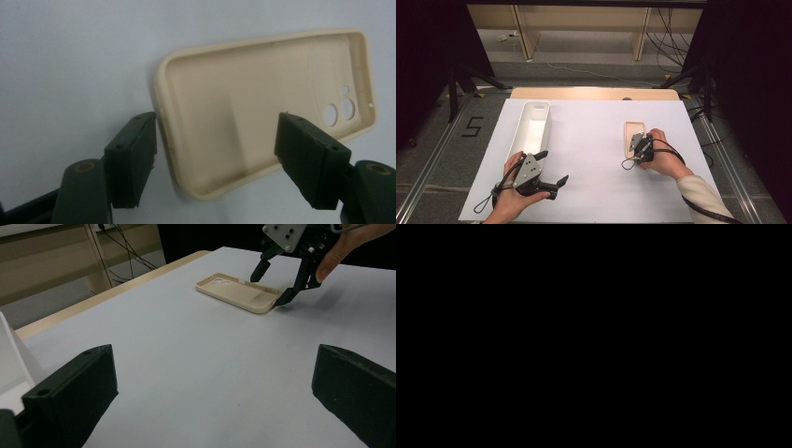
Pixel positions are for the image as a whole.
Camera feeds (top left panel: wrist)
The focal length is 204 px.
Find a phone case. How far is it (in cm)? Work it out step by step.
Location: (261, 93)
Edge pixels: (255, 39), (274, 169)
Apparent span = sqrt((274 - 255)**2 + (169 - 39)**2) = 131 px
Real span ~ 8.9 cm
Depth = focal length * real span / apparent span = 204 * 8.9 / 131 = 13.9 cm
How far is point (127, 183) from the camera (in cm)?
6.5
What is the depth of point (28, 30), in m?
0.093
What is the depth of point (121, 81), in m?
0.107
